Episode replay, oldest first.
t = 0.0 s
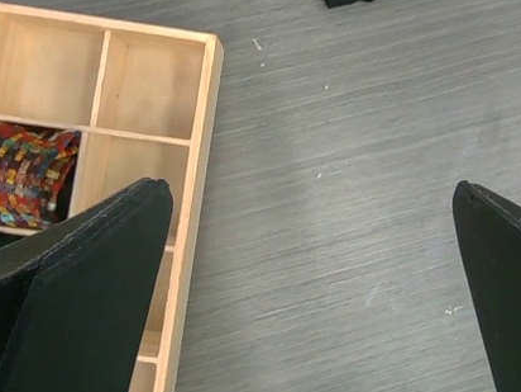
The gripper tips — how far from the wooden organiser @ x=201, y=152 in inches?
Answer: Around 9.0 in to the wooden organiser @ x=201, y=152.
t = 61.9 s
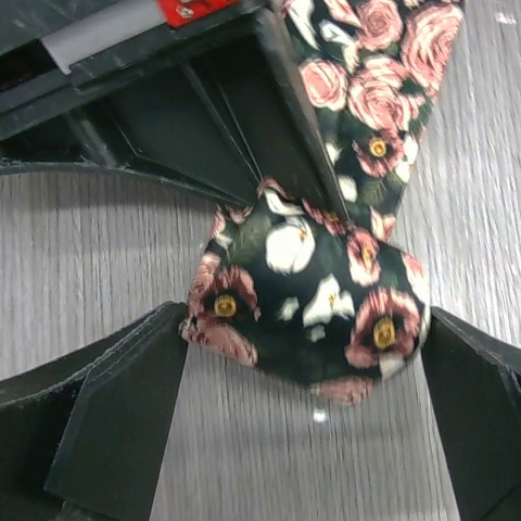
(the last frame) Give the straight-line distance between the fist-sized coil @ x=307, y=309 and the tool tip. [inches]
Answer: Roughly 1.0 in.
